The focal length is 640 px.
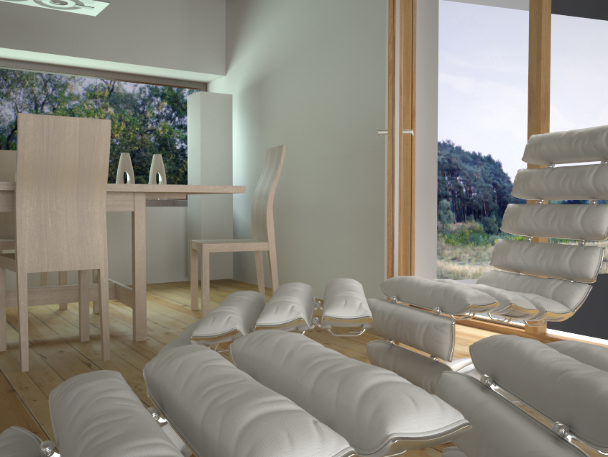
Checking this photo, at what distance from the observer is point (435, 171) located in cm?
405

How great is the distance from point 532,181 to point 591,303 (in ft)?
2.31

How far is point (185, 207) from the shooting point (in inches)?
215

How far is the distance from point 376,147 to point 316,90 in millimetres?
796

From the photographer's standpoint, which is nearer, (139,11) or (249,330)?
(249,330)

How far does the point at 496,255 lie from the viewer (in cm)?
263

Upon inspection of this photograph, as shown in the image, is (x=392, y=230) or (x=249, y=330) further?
(x=392, y=230)

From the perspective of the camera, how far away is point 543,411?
108cm

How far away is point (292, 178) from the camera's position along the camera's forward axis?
4.73 meters

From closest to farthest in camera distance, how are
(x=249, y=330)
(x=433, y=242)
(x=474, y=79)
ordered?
(x=249, y=330) → (x=433, y=242) → (x=474, y=79)

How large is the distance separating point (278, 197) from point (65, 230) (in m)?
2.38

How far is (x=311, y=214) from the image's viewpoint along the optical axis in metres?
4.51

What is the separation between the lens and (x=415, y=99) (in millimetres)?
3874

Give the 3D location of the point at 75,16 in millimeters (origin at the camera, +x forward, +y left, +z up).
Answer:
(4936, 1752, 1625)

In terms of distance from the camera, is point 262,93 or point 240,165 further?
point 240,165

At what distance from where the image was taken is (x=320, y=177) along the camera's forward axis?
4.41 m

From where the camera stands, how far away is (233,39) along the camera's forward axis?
5492 millimetres

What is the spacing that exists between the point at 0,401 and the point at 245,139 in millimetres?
3459

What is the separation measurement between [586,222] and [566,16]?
119 cm

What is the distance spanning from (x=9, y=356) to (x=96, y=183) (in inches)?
33.7

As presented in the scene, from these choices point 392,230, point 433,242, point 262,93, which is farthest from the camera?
point 262,93

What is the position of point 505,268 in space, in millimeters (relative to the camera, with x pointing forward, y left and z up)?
(2628, -840, -168)

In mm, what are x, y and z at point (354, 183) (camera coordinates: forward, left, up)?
(4082, -326, 291)
